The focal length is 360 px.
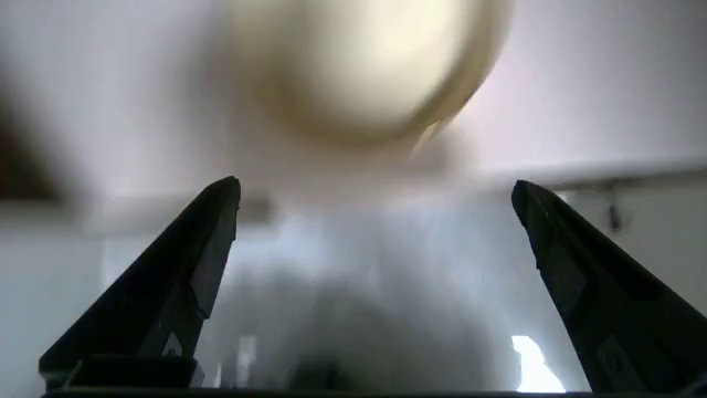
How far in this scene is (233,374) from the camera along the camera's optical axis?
674 mm

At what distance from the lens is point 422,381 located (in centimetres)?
59.5

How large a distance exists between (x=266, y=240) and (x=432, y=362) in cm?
35.7

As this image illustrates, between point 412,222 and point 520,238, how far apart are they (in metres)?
0.173

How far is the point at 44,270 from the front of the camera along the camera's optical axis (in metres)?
0.627

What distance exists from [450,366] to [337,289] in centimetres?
22.4

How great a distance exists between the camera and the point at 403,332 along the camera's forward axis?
1.991ft

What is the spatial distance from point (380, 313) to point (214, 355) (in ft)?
1.092

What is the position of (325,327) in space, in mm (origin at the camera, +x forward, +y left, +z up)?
(638, 46, -230)

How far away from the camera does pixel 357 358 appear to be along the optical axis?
622 mm

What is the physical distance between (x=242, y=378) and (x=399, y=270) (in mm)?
359

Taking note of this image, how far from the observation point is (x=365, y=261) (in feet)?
2.063

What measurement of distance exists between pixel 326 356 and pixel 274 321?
114 mm

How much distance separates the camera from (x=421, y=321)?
1.973 feet

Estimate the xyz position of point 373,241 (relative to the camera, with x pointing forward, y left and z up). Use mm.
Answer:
(627, -39, -76)

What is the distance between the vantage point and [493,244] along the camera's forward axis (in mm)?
583

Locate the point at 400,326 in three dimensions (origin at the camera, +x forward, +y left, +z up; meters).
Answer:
(0.609, -0.083, -0.218)

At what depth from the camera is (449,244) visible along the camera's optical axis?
0.599 metres
